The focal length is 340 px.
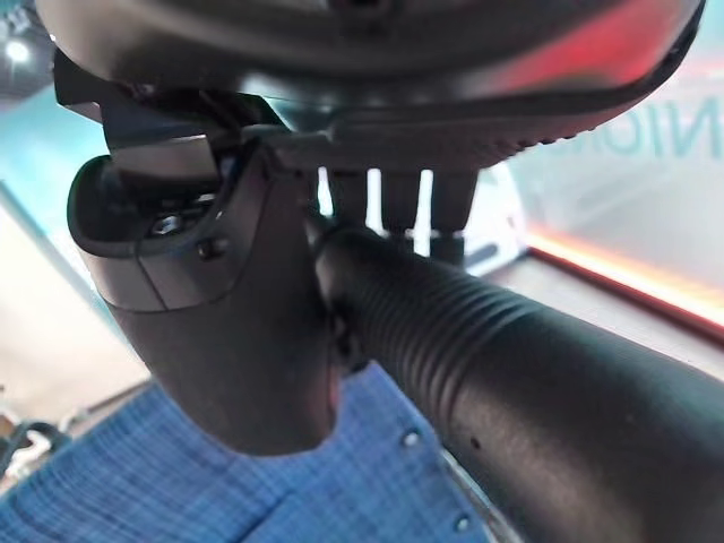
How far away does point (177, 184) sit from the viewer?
2.25 inches

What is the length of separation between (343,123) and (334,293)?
4.3 cm

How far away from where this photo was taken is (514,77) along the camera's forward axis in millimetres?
50

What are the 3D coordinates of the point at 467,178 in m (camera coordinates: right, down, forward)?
(0.033, -0.032, 0.105)

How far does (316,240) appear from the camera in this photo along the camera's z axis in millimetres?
101

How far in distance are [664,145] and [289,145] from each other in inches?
38.13

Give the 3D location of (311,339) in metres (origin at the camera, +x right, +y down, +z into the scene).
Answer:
(-0.010, 0.012, 0.072)

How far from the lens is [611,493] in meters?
0.041

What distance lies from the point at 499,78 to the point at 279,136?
0.120 feet

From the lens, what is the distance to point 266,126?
61 millimetres

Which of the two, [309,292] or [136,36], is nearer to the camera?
[136,36]

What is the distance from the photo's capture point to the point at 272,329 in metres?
0.064

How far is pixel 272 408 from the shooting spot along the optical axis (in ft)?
0.228

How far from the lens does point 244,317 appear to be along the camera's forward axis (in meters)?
0.060

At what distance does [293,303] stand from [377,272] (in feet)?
0.077

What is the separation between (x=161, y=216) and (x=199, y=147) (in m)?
0.013

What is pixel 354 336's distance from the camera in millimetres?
82

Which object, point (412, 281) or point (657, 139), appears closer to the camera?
point (412, 281)

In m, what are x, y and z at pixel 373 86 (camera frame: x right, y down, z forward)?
(0.002, -0.029, 0.051)

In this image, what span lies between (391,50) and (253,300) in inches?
1.74

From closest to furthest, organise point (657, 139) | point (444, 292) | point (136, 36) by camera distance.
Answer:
point (136, 36)
point (444, 292)
point (657, 139)

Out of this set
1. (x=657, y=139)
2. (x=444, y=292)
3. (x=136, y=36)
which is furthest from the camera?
(x=657, y=139)

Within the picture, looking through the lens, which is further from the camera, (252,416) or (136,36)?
(252,416)
